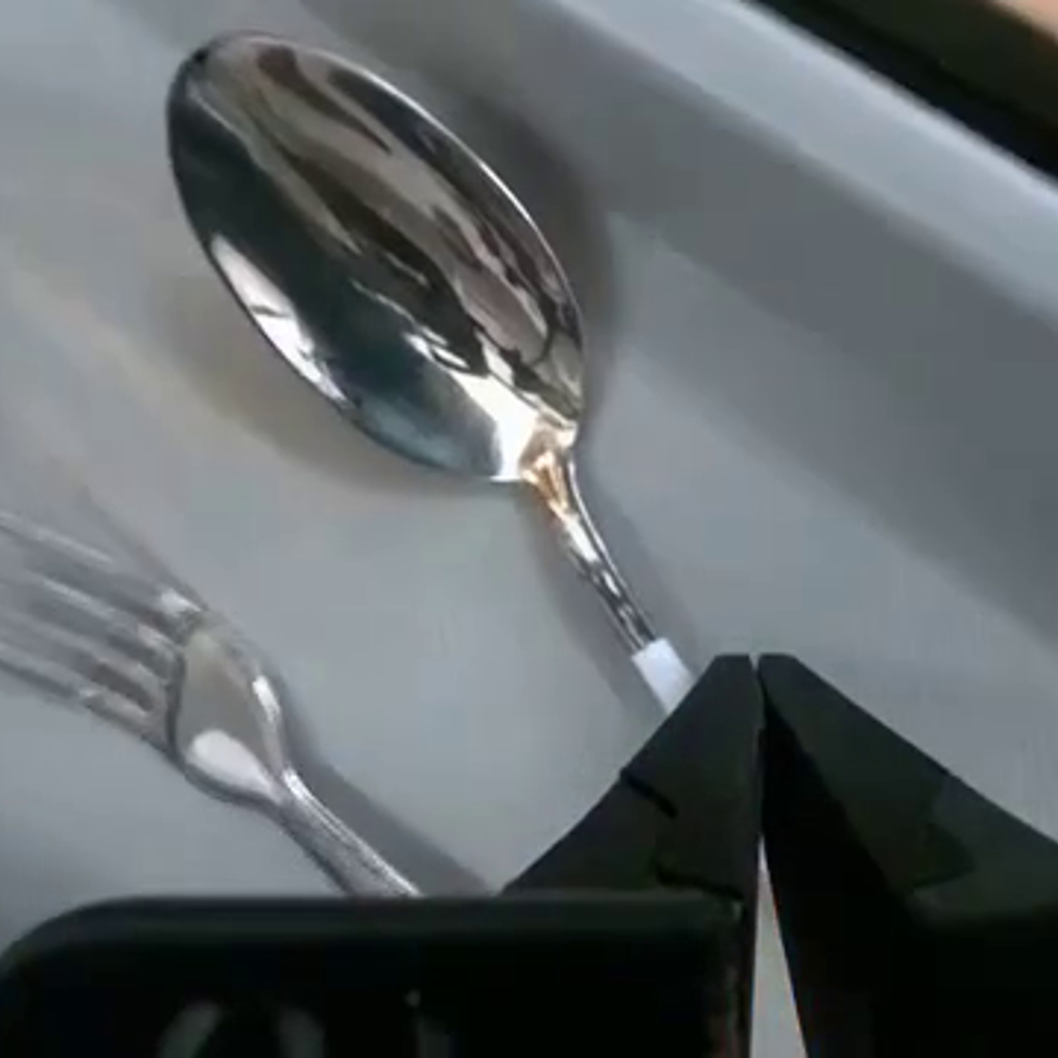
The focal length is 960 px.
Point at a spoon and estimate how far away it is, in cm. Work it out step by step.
Location: (377, 251)
Edges: (355, 421), (534, 222)
Size in pixels = √((534 - 355)² + (421 - 222)²) = 268 px
Actual size ≈ 3.1 cm
Depth = focal length · actual size / size in pixels = 960 · 3.1 / 268 = 11.1 cm
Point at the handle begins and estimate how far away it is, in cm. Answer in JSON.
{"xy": [656, 674], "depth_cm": 11.5}
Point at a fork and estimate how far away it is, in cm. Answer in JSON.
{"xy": [101, 648], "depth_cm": 13.8}
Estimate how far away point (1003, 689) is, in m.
0.106
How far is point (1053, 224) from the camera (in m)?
0.078
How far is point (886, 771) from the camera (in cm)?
7.6
